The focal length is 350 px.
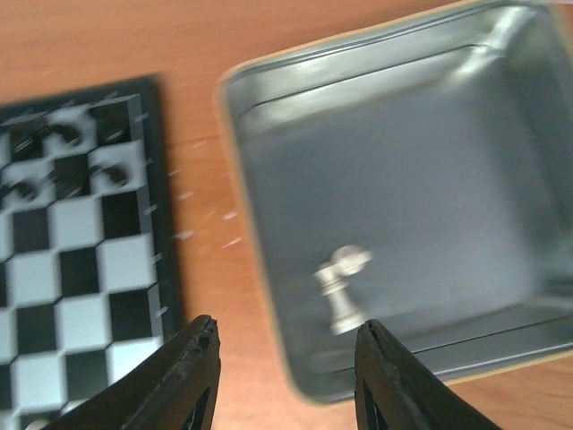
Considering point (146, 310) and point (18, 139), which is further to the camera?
point (18, 139)

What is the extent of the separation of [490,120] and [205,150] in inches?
7.46

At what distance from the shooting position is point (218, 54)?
0.827ft

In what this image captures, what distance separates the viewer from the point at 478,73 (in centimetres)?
22.8

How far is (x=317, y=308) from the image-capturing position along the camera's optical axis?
0.220m

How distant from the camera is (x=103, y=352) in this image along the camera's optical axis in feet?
0.706

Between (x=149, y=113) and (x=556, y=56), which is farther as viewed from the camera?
(x=149, y=113)

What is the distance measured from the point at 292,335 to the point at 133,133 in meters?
0.167

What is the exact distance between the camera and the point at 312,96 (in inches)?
9.35

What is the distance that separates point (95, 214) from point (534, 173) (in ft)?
0.925

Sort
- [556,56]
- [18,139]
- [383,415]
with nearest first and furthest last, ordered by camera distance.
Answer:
1. [383,415]
2. [556,56]
3. [18,139]

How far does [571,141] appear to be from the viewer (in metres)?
0.188

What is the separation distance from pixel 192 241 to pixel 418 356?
0.160 meters

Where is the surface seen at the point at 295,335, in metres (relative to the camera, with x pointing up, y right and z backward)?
(-0.076, 0.005, -0.218)

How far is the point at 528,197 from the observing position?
21.6 cm

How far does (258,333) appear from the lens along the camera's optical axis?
0.224m

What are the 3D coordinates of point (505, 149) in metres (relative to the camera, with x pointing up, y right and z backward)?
(0.041, 0.140, -0.221)
